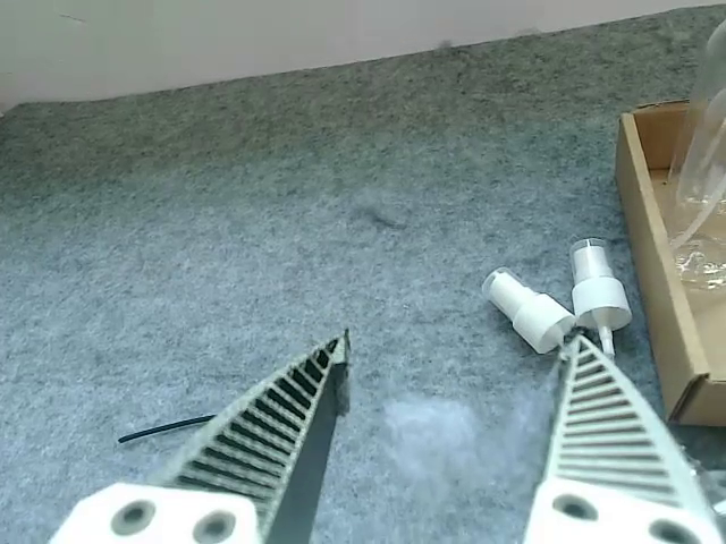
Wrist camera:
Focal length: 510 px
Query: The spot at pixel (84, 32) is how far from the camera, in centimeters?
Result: It's 43.8 cm away.
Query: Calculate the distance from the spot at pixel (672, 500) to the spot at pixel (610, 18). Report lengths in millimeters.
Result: I'd say 403 mm.
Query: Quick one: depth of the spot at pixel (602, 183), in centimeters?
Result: It's 28.8 cm away.
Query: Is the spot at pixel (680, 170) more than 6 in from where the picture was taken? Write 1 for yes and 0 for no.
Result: 1
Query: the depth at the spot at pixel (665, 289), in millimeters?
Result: It's roughly 199 mm from the lens.
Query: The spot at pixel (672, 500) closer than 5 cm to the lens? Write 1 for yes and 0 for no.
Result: 0
